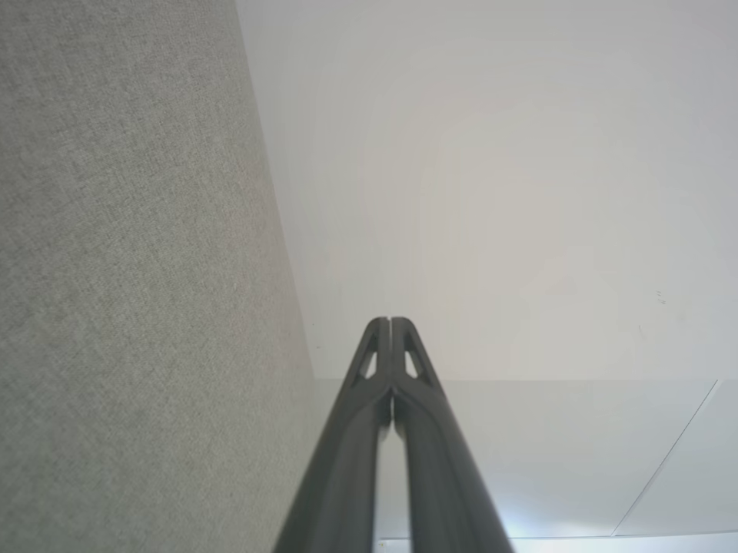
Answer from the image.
The camera is separated from the spot at pixel (x=177, y=386) by 214 millimetres.
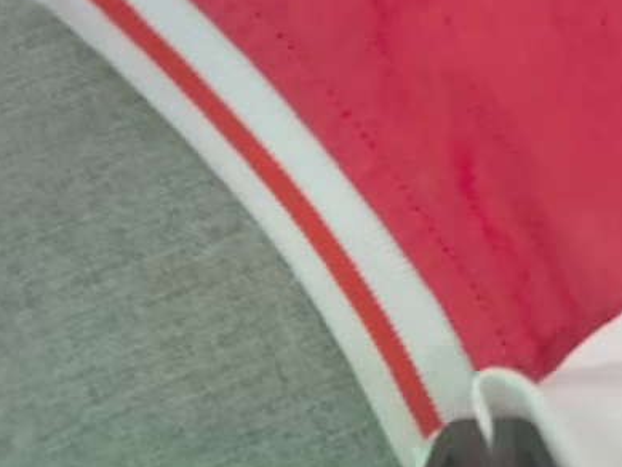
The camera is separated from the spot at pixel (x=232, y=7) by 141 millimetres.
